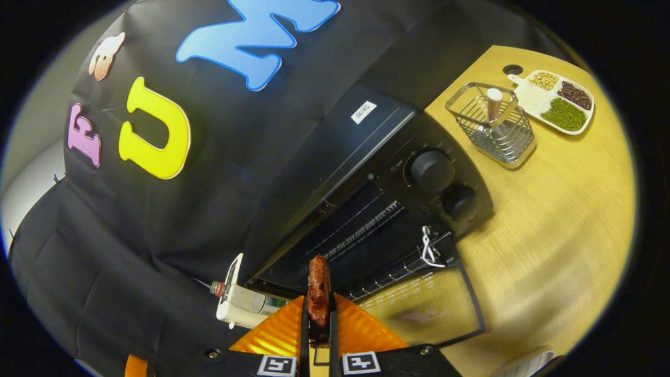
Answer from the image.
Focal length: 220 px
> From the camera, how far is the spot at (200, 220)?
0.629 metres, roughly.
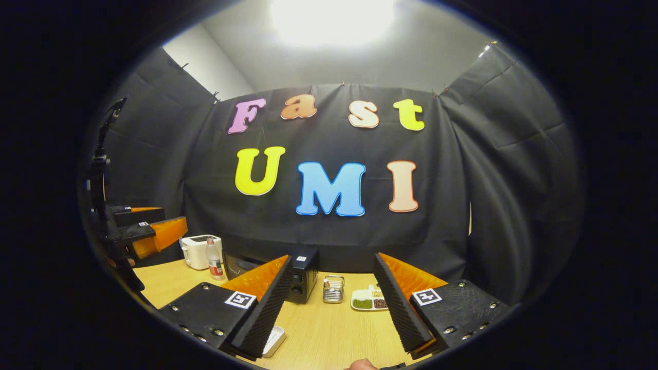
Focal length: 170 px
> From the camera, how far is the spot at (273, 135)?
0.898 metres, roughly.
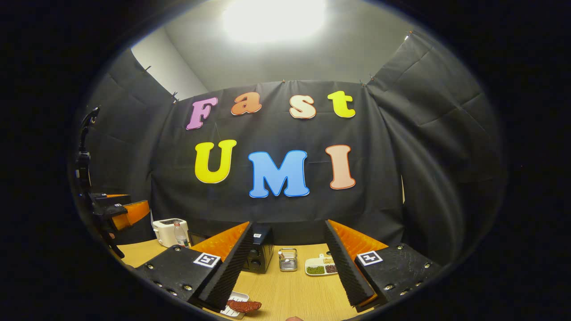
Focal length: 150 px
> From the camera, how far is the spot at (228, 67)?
1.603 metres, roughly.
